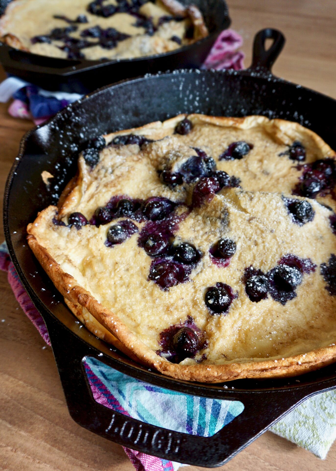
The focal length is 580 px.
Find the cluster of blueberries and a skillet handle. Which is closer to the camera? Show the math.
Cluster of blueberries: pixel (277, 279), depth ≈ 42.4 cm
Skillet handle: pixel (151, 433), depth ≈ 35.4 cm
Compare the depths: 35.4 < 42.4
Answer: skillet handle
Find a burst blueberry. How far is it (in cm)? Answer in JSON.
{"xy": [167, 274], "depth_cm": 42.1}
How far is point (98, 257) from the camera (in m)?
0.44
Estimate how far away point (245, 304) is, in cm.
41.5
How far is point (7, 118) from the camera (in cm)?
63.5
